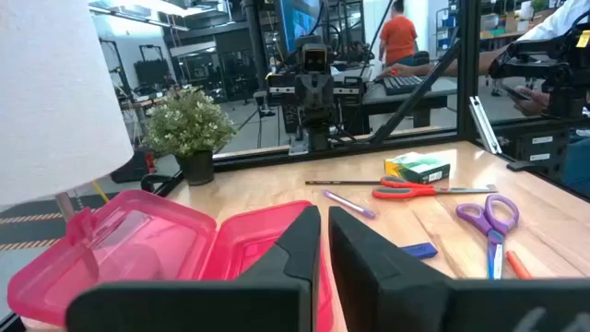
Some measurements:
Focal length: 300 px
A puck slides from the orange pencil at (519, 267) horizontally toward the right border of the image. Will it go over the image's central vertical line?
no

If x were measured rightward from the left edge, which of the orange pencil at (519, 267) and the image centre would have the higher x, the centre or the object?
the object

